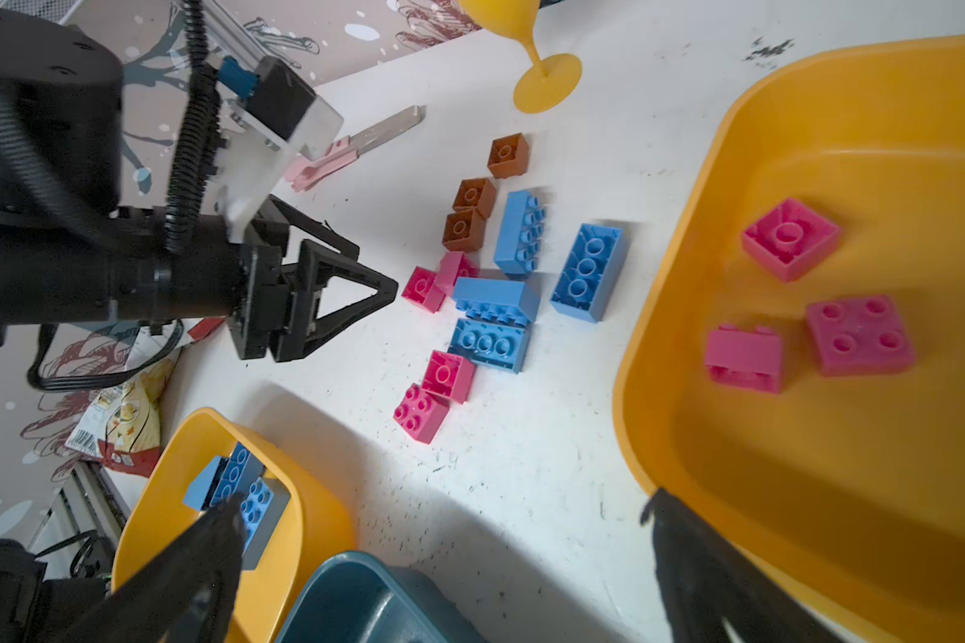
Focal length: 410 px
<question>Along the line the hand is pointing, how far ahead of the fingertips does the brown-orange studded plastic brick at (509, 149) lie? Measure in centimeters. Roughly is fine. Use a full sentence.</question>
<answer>The forward offset of the brown-orange studded plastic brick at (509, 149) from the gripper's fingertips along the tool axis is 34 centimeters.</answer>
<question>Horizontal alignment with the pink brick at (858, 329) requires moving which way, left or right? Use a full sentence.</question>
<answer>The pink brick at (858, 329) is positioned to the gripper's right.</answer>
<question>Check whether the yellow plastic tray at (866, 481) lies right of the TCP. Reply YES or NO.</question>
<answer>YES</answer>
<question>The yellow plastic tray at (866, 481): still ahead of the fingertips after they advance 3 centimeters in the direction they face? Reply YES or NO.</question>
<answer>YES</answer>
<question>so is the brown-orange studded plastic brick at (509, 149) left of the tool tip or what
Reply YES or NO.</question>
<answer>NO</answer>
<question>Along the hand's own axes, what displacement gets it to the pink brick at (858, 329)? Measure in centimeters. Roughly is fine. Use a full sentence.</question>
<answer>Shift 20 centimeters to the right, 2 centimeters down and 10 centimeters forward.</answer>
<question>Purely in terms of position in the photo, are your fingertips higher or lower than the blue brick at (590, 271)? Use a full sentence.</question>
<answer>The fingertips are lower in the photo.</answer>
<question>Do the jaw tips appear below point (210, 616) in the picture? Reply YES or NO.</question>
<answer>NO.</answer>
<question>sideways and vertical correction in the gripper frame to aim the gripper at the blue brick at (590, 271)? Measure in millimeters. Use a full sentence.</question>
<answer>It's 108 millimeters to the right and 42 millimeters down in the gripper's frame.</answer>
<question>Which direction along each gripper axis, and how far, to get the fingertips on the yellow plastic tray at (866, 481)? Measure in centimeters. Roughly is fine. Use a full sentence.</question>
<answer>The gripper should go 20 centimeters to the right, 8 centimeters down and 7 centimeters forward.</answer>
